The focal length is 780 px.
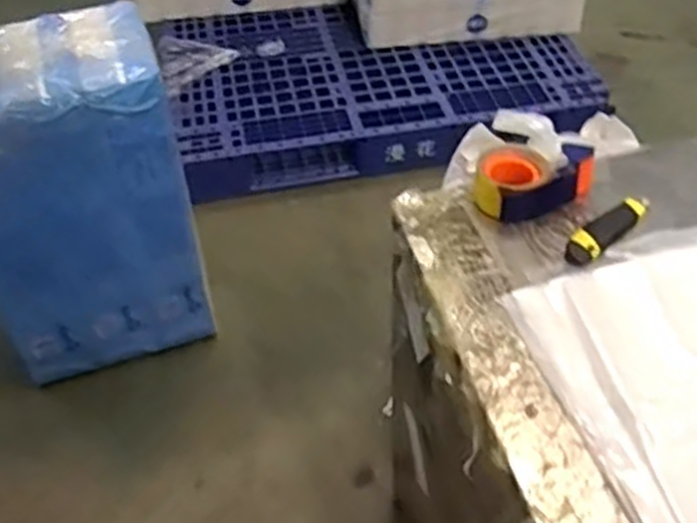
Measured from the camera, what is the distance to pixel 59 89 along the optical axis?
1.355m

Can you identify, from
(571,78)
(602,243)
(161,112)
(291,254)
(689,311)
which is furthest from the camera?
(571,78)

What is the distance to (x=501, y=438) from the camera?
766 millimetres

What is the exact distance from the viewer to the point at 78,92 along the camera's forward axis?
1.365 meters

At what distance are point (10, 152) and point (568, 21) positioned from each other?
1849 mm

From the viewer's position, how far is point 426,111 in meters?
2.312

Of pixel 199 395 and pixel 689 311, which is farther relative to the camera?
pixel 199 395

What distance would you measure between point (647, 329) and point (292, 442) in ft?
3.192

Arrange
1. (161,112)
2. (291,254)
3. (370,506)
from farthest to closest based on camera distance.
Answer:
(291,254)
(370,506)
(161,112)

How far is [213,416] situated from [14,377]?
431 mm

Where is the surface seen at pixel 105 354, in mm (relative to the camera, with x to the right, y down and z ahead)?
(-528, 199, 1781)

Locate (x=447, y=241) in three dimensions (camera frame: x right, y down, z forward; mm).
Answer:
(124, -25, 961)

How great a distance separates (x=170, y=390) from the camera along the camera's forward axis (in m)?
1.872

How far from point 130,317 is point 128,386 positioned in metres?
0.205

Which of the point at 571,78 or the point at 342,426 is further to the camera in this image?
the point at 571,78

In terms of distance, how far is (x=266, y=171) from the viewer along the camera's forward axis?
7.456 ft

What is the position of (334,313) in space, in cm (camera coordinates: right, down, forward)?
(-3.3, 12.5, 193.3)

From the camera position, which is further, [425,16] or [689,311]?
[425,16]

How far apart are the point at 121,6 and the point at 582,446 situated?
127.2 centimetres

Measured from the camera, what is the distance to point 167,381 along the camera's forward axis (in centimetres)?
187.4

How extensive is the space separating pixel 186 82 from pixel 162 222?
0.964 m

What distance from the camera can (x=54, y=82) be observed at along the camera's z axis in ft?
4.438

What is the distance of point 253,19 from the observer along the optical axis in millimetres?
2700
